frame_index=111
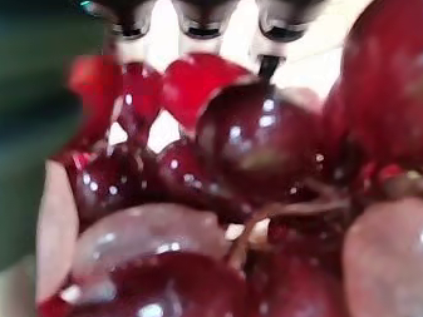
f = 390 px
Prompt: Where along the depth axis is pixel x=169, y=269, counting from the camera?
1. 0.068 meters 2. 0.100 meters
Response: 1

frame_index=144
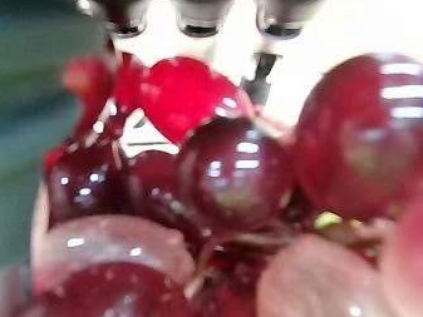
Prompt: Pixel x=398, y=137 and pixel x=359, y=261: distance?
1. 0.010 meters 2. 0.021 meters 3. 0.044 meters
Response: 2

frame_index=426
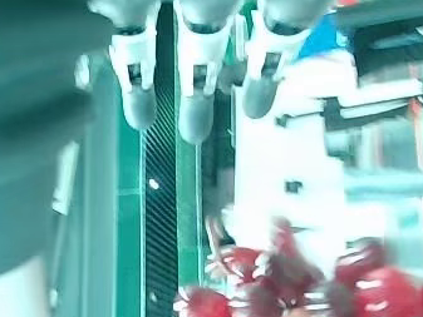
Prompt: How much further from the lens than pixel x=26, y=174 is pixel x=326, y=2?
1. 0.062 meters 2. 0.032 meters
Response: 2

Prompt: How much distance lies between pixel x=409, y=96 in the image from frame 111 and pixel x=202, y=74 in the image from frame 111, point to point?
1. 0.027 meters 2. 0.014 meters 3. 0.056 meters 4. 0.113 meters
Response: 3

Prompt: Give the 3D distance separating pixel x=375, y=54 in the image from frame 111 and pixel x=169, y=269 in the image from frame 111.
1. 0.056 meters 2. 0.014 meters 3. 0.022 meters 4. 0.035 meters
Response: 1

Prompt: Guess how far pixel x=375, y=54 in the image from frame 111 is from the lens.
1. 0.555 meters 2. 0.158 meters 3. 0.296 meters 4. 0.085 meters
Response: 4

